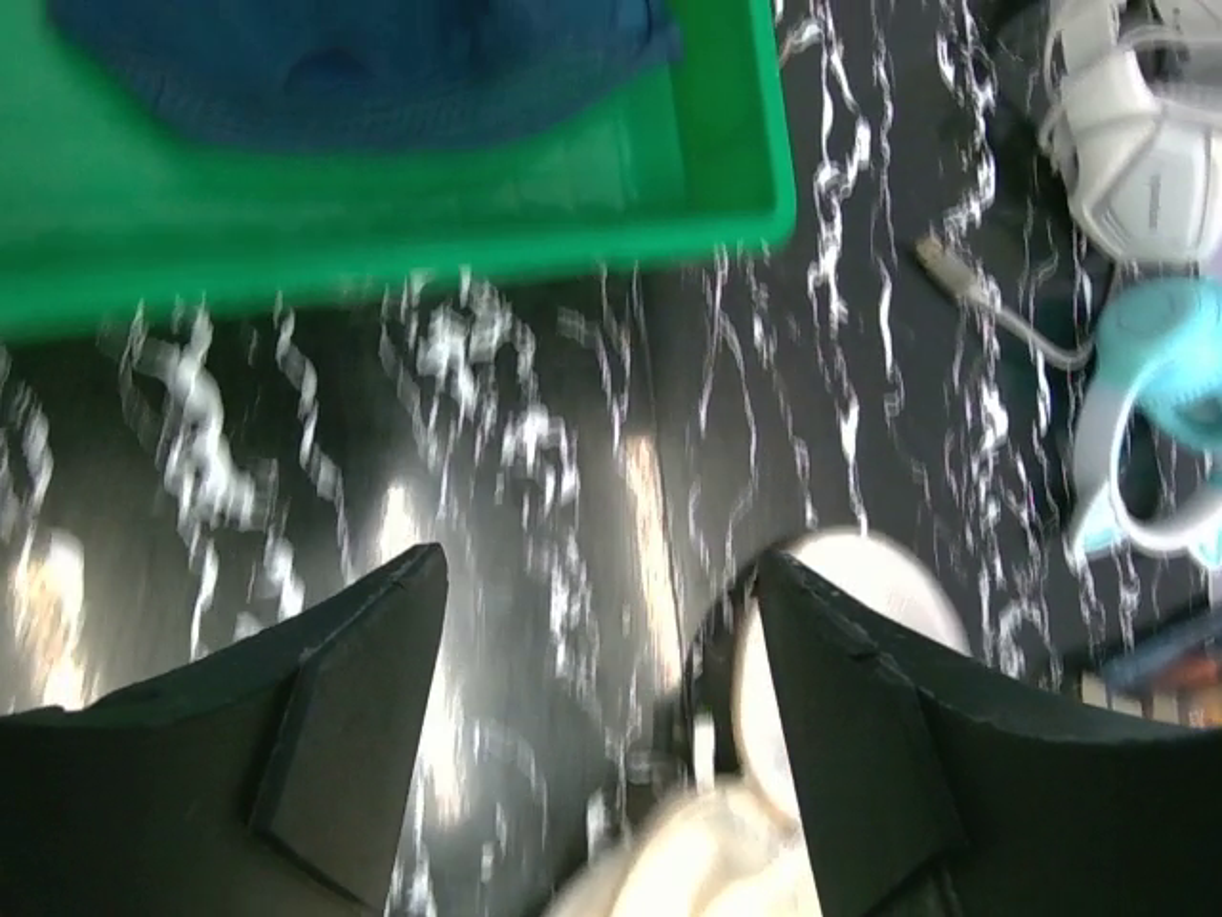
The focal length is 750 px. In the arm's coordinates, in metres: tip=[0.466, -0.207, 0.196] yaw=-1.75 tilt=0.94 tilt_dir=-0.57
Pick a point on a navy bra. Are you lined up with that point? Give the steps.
Navy bra: at (260, 75)
Going straight down, the gripper lands at: (403, 501)
Gap right in the image ~ -0.057 m
Gap up in the image ~ 0.149 m
Image right, in the arm's axes = (cos(yaw), sin(yaw)) = (cos(-1.75), sin(-1.75)) = (-0.178, -0.984)
Image up, in the arm's axes = (-sin(yaw), cos(yaw)) = (0.984, -0.178)
Move = gap right * image right + gap up * image up = -0.057 * (-0.178, -0.984) + 0.149 * (0.984, -0.178) = (0.157, 0.030) m
New position = tip + move = (0.466, -0.207) + (0.157, 0.030) = (0.623, -0.177) m
Length of the move = sqrt(0.157**2 + 0.030**2) = 0.160 m
Lined up (within 0.02 m)? 0.160 >= 0.02, so no
